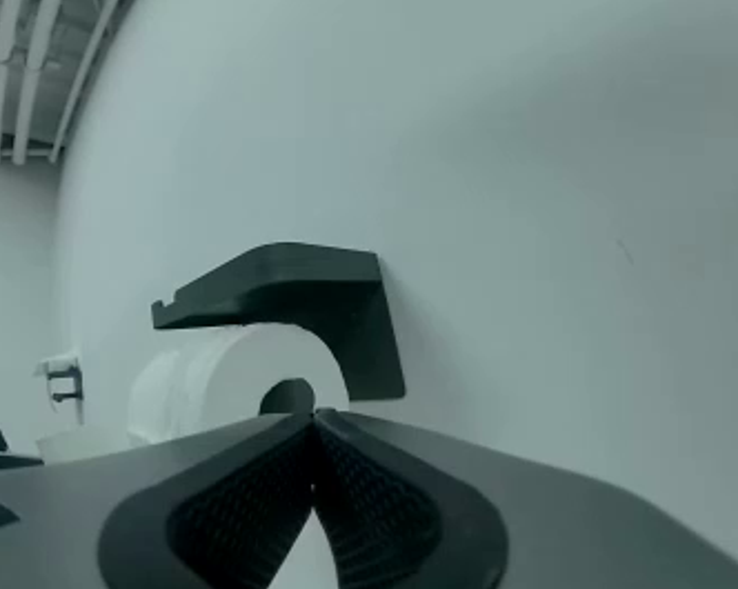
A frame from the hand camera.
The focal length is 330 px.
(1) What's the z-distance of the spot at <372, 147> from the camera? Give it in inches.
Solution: The depth is 9 in.
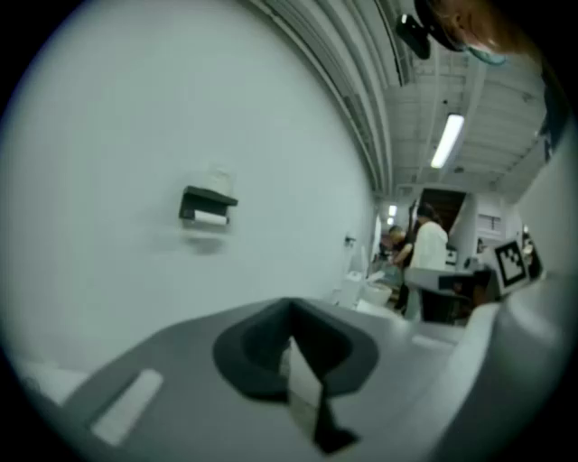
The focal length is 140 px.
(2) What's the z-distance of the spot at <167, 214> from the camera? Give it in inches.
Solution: The depth is 14 in.
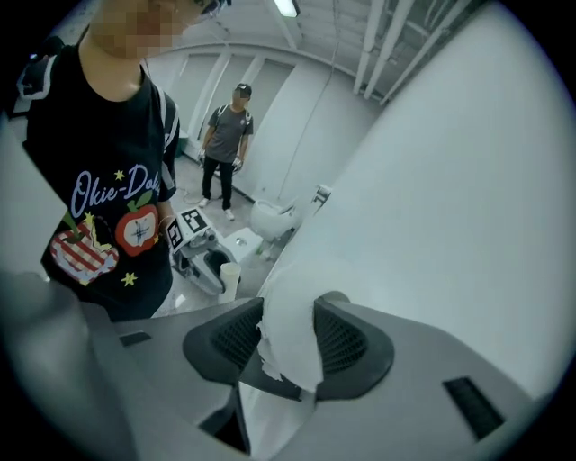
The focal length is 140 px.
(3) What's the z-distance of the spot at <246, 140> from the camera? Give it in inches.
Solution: The depth is 55 in.
